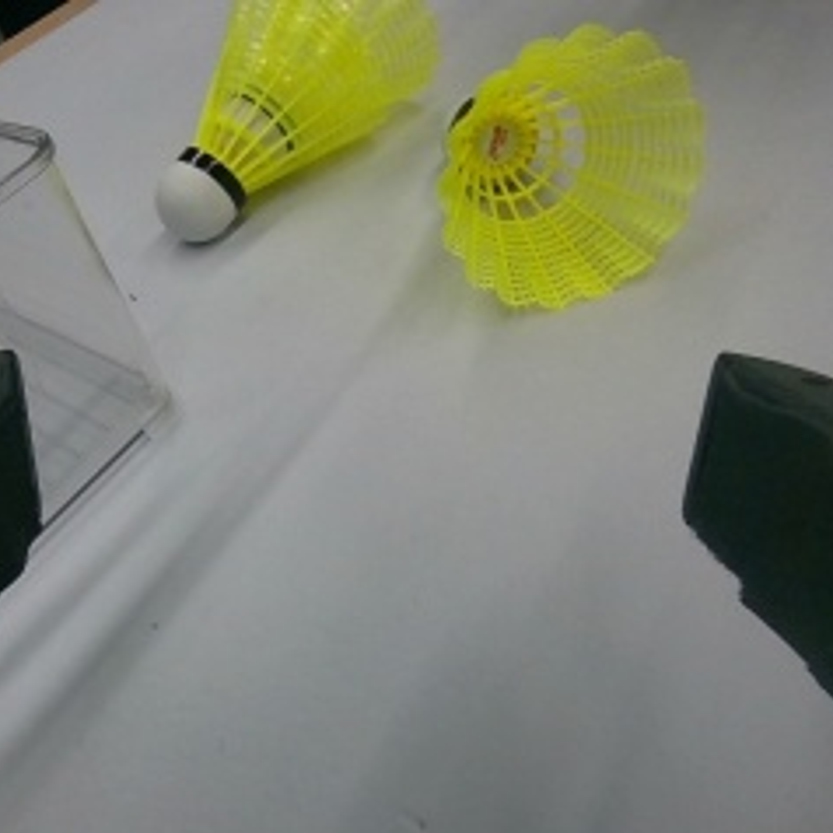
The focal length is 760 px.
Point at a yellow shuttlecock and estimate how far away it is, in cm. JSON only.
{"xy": [572, 176], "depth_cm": 21.2}
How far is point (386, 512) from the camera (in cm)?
17.0
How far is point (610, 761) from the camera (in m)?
0.126
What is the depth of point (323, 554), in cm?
16.6
